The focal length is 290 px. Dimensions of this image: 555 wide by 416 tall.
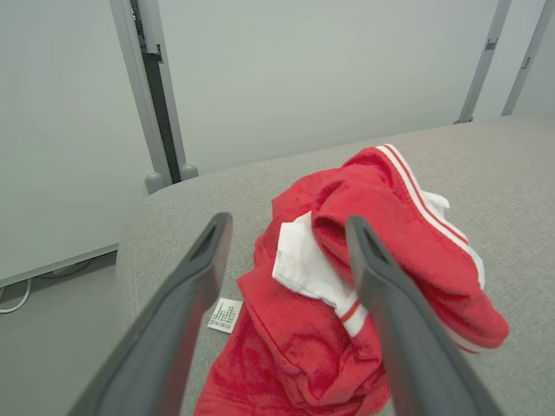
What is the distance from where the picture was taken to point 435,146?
1.564 ft

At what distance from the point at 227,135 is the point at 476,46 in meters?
0.864

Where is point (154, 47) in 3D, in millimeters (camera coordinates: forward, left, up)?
(543, 231, 300)

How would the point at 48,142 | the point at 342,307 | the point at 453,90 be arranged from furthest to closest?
1. the point at 453,90
2. the point at 48,142
3. the point at 342,307

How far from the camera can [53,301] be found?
670 millimetres

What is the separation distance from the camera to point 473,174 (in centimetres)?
39.3

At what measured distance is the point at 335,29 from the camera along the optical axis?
2.185 feet

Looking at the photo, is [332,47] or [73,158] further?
[332,47]

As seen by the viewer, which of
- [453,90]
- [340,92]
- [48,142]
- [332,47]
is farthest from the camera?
[453,90]

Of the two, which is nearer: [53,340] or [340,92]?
[53,340]

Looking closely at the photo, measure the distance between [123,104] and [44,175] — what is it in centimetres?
20.3

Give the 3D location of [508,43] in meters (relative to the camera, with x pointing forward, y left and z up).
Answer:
(0.882, -0.756, 0.541)

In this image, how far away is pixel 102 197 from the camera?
2.098ft

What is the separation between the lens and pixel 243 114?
692 mm

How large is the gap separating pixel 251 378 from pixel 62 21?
59.5 cm

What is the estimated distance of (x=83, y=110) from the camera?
540mm

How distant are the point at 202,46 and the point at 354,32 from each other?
0.371m

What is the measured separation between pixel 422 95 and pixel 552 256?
0.790m

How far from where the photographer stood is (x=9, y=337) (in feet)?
1.956

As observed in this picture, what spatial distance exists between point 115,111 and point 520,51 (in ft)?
3.861

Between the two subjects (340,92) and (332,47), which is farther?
(340,92)

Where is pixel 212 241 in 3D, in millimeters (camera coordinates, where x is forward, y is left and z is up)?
(93, 21, -11)

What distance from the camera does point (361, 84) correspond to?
0.785 m
